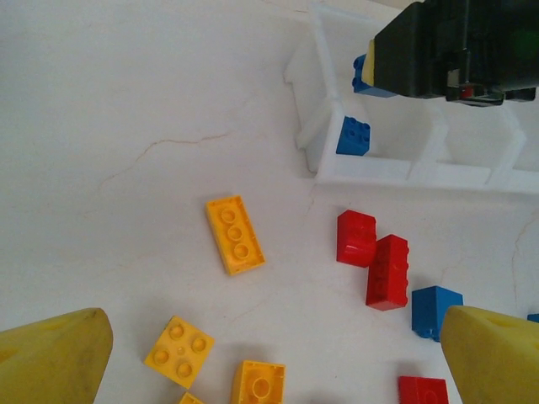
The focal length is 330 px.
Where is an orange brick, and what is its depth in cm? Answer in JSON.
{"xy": [257, 387], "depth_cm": 22.6}
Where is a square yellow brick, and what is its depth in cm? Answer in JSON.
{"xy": [178, 352], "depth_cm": 20.0}
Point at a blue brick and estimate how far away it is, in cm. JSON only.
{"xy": [436, 310], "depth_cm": 29.1}
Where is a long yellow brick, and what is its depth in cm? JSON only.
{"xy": [235, 235], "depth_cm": 27.9}
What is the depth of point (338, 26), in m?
0.352
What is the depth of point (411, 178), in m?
0.341
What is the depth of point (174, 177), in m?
0.289
